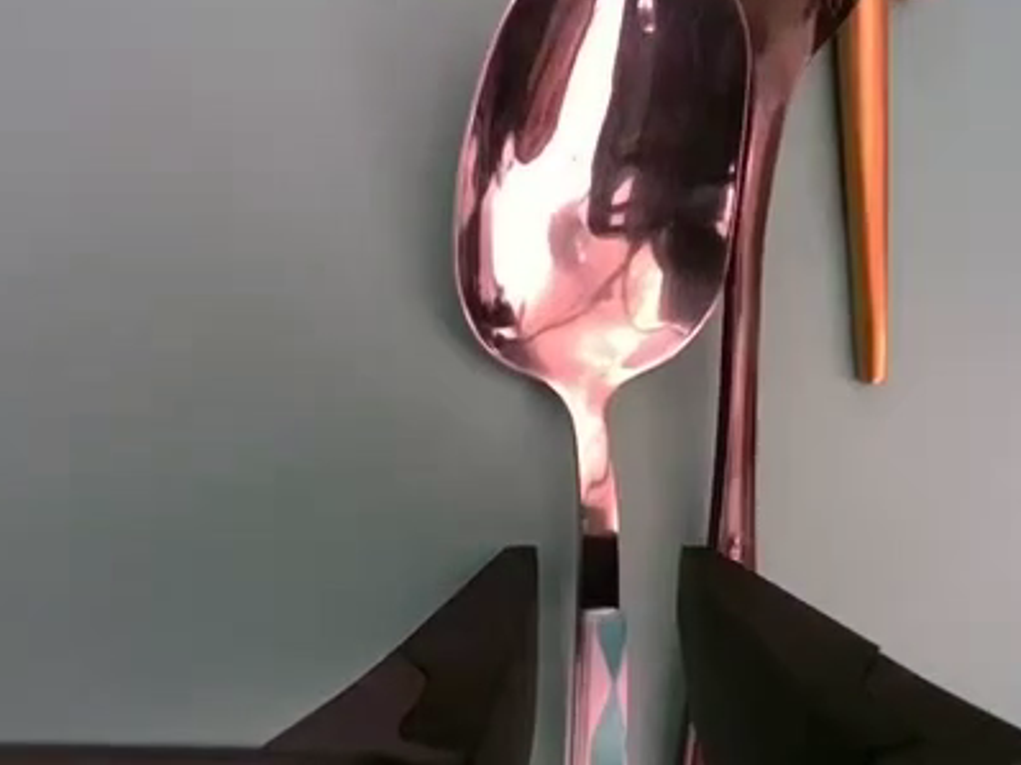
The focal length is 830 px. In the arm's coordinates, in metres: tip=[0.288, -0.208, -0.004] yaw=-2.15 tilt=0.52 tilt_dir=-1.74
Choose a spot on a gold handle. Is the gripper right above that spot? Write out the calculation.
Gold handle: pixel (866, 198)
Going straight down, the gripper lands at: (603, 580)
Offset right in the image: about 0.041 m
Offset up in the image: about 0.051 m
Image right, in the arm's axes = (cos(yaw), sin(yaw)) = (cos(-2.15), sin(-2.15)) = (-0.547, -0.837)
Image up, in the arm's axes = (-sin(yaw), cos(yaw)) = (0.837, -0.547)
Move = offset right * image right + offset up * image up = 0.041 * (-0.547, -0.837) + 0.051 * (0.837, -0.547) = (0.020, -0.062) m
Goal = tip + move = (0.288, -0.208) + (0.020, -0.062) = (0.308, -0.270) m
Distance to move = sqrt(0.020^2 + (-0.062)^2) = 0.065 m
Lined up (within 0.02 m)? 0.065 >= 0.02, so no
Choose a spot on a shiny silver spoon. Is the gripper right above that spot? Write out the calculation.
Shiny silver spoon: pixel (594, 198)
Going straight down, the gripper lands at: (603, 580)
Offset right in the image: about -0.007 m
Offset up in the image: about 0.047 m
Image right, in the arm's axes = (cos(yaw), sin(yaw)) = (cos(-2.15), sin(-2.15)) = (-0.547, -0.837)
Image up, in the arm's axes = (-sin(yaw), cos(yaw)) = (0.837, -0.547)
Move = offset right * image right + offset up * image up = -0.007 * (-0.547, -0.837) + 0.047 * (0.837, -0.547) = (0.043, -0.020) m
Goal = tip + move = (0.288, -0.208) + (0.043, -0.020) = (0.331, -0.228) m
Distance to move = sqrt(0.043^2 + (-0.020)^2) = 0.047 m
Lined up (within 0.02 m)? 0.047 >= 0.02, so no
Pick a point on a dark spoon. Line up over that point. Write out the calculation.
Dark spoon: pixel (738, 374)
Going straight down, the gripper lands at: (603, 580)
Offset right in the image: about 0.017 m
Offset up in the image: about 0.027 m
Image right, in the arm's axes = (cos(yaw), sin(yaw)) = (cos(-2.15), sin(-2.15)) = (-0.547, -0.837)
Image up, in the arm's axes = (-sin(yaw), cos(yaw)) = (0.837, -0.547)
Move = offset right * image right + offset up * image up = 0.017 * (-0.547, -0.837) + 0.027 * (0.837, -0.547) = (0.013, -0.029) m
Goal = tip + move = (0.288, -0.208) + (0.013, -0.029) = (0.301, -0.237) m
Distance to move = sqrt(0.013^2 + (-0.029)^2) = 0.032 m
Lined up to begin with (within 0.02 m)? 0.032 >= 0.02, so no
